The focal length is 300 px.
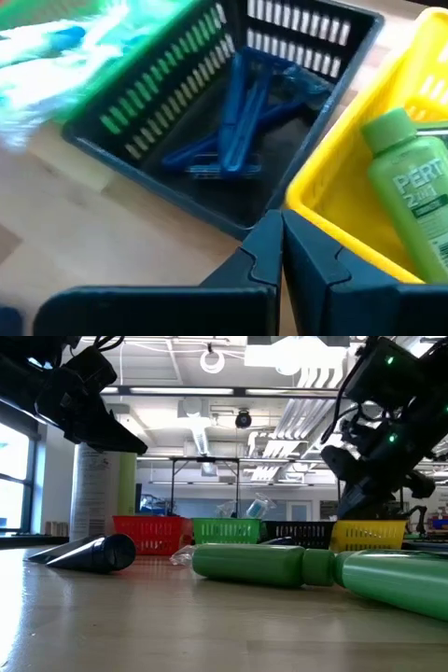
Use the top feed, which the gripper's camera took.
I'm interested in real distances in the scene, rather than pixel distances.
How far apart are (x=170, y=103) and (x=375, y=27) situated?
5.15 inches

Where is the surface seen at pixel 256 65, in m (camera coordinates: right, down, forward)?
(0.025, -0.075, 0.221)

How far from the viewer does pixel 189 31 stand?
195 mm

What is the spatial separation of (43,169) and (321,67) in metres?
0.201

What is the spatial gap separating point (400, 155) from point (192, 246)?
116 millimetres

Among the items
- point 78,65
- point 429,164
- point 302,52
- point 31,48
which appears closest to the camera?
point 429,164

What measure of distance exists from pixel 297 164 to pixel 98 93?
10.7 centimetres

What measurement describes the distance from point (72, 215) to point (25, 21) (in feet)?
0.459

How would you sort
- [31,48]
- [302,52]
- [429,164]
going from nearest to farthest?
[429,164] < [31,48] < [302,52]

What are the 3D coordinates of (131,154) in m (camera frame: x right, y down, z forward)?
(-0.055, -0.008, 0.189)

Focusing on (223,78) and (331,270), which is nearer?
(331,270)

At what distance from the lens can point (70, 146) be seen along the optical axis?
0.221 meters

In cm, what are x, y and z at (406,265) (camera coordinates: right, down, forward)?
(9.3, 5.0, 14.4)

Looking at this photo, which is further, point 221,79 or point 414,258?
point 221,79

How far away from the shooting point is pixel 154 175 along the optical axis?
19.4 cm

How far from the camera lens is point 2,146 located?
9.06 inches

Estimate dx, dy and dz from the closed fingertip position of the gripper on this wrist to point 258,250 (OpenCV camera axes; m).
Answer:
(-0.014, 0.001, -0.036)

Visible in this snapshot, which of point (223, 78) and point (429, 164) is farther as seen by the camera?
point (223, 78)

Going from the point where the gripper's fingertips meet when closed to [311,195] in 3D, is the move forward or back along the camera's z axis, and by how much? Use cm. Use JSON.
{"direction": "forward", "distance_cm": 2.5}

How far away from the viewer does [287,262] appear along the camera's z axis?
3.35 inches

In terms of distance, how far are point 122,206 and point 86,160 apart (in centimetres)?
4.7

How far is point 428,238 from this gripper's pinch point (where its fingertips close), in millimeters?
68

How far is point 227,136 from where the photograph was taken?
18.4cm

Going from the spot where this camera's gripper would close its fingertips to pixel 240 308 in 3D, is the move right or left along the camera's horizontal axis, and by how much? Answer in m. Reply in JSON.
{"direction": "left", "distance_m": 0.020}

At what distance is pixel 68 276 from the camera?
174 mm

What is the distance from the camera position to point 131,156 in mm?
190

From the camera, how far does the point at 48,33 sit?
20.0cm
